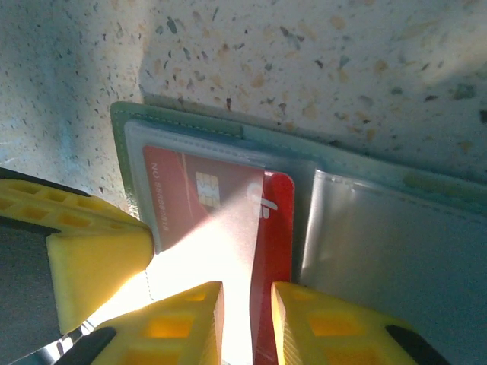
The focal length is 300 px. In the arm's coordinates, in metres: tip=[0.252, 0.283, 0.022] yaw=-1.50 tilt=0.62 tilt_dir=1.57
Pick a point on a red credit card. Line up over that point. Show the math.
Red credit card: pixel (205, 205)
Going straight down, the gripper lands at: (258, 286)
Error right in the image ≈ -0.018 m
Error up in the image ≈ 0.025 m
Image right, in the arm's axes = (cos(yaw), sin(yaw)) = (cos(-1.50), sin(-1.50)) = (0.071, -0.997)
Image up, in the arm's axes = (-sin(yaw), cos(yaw)) = (0.997, 0.071)
Move = error right × image right + error up × image up = -0.018 × (0.071, -0.997) + 0.025 × (0.997, 0.071) = (0.024, 0.020) m
New position = tip + move = (0.252, 0.283) + (0.024, 0.020) = (0.276, 0.303) m
Length of the move = √(0.024² + 0.020²) = 0.031 m
Lined up before moving (within 0.02 m)? 0.031 ≥ 0.02, so no
